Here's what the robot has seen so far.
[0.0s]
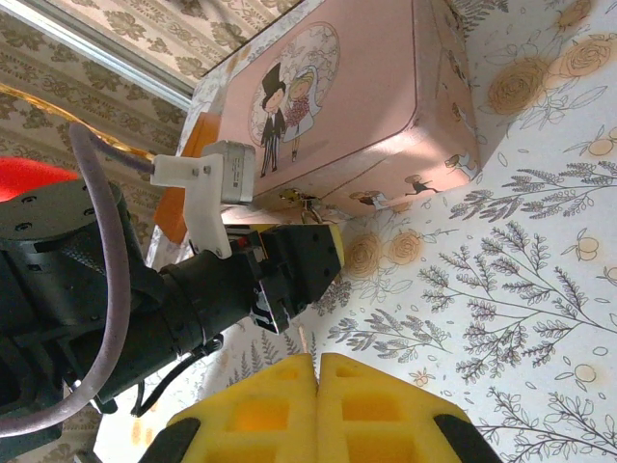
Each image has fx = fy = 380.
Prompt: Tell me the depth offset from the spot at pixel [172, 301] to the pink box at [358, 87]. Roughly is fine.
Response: Relative to the camera, the pink box at [358, 87] is deeper than the spot at pixel [172, 301] by 39 mm.

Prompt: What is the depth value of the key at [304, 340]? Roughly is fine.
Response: The z-distance from the camera to the key at [304, 340] is 346 mm.

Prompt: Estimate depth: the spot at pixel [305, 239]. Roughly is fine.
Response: In camera coordinates, the spot at pixel [305, 239] has a depth of 270 mm.

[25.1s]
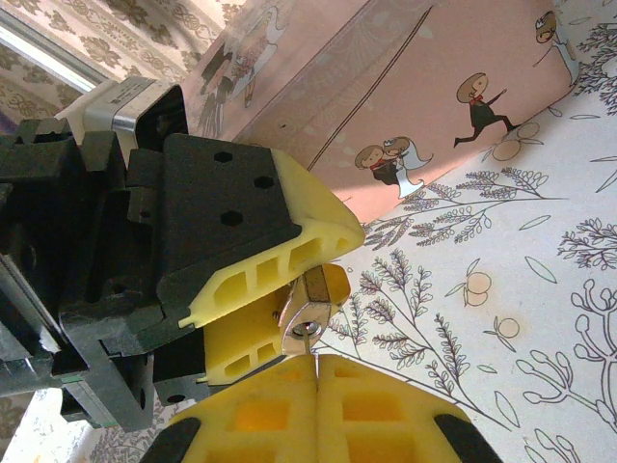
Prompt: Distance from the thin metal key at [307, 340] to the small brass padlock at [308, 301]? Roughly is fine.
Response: The real-world distance between the small brass padlock at [308, 301] and the thin metal key at [307, 340] is approximately 17 mm.

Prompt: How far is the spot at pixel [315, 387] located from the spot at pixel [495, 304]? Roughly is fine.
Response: The distance separating the spot at pixel [315, 387] and the spot at pixel [495, 304] is roughly 91 mm.

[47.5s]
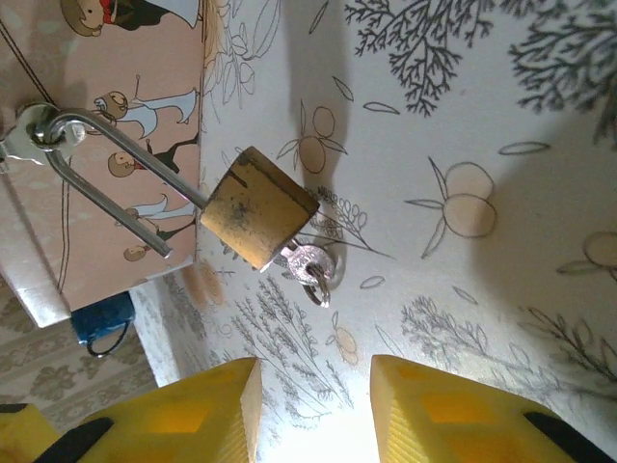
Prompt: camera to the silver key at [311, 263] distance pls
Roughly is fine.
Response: In camera coordinates, the silver key at [311, 263] has a depth of 123 mm.

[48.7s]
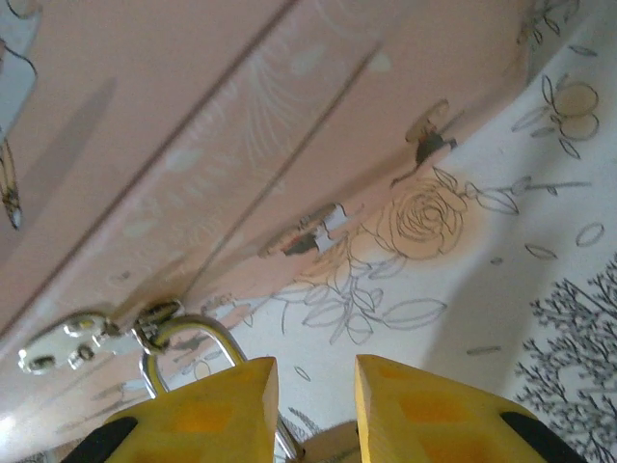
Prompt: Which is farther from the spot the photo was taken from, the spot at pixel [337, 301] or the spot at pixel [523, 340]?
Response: As for the spot at pixel [337, 301] and the spot at pixel [523, 340], the farther away is the spot at pixel [337, 301].

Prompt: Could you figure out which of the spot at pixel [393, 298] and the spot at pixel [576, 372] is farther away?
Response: When the spot at pixel [393, 298] and the spot at pixel [576, 372] are compared by camera distance, the farther is the spot at pixel [393, 298].

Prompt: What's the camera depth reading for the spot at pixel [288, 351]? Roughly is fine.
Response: Along the camera's viewing axis, the spot at pixel [288, 351] is 139 mm out.

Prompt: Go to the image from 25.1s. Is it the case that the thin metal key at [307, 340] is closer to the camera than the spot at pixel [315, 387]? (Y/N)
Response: N.

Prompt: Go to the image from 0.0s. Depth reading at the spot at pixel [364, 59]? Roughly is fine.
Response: Measured from the camera, the spot at pixel [364, 59] is 267 mm away.

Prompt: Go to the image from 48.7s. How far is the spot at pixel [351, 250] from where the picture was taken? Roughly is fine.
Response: Seen from the camera, the spot at pixel [351, 250] lies at a depth of 131 mm.

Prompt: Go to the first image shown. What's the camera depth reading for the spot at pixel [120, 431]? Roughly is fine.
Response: The camera is separated from the spot at pixel [120, 431] by 559 mm.

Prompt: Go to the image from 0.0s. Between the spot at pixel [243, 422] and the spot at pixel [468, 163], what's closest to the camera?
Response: Of the two, the spot at pixel [243, 422] and the spot at pixel [468, 163], the one nearest the camera is the spot at pixel [243, 422].

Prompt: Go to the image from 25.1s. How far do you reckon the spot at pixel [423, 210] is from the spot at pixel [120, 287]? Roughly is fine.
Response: The straight-line distance between the spot at pixel [423, 210] and the spot at pixel [120, 287] is 137 mm.

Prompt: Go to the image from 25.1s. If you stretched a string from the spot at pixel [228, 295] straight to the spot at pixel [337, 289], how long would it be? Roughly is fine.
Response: The real-world distance between the spot at pixel [228, 295] and the spot at pixel [337, 289] is approximately 55 mm.

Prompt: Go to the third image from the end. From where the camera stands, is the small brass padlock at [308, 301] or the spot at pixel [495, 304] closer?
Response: Of the two, the small brass padlock at [308, 301] and the spot at pixel [495, 304], the one nearest the camera is the small brass padlock at [308, 301].

